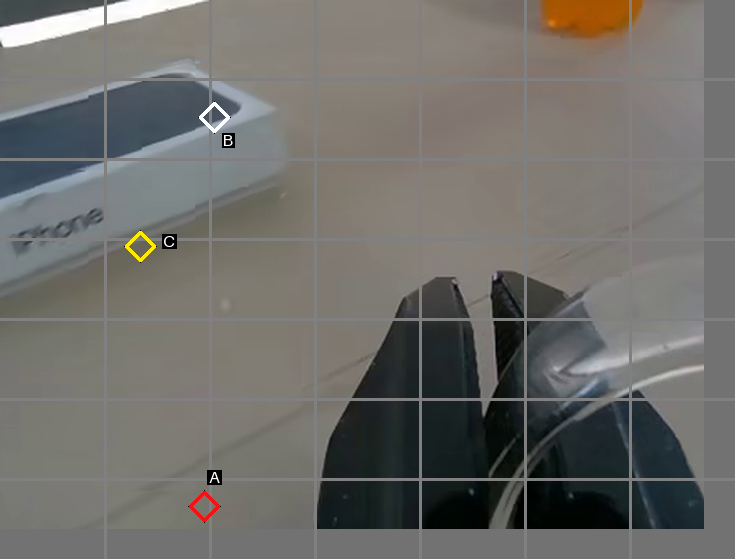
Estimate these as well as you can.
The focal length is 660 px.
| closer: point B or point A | Point A. |
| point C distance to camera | 26.1 centimetres. |
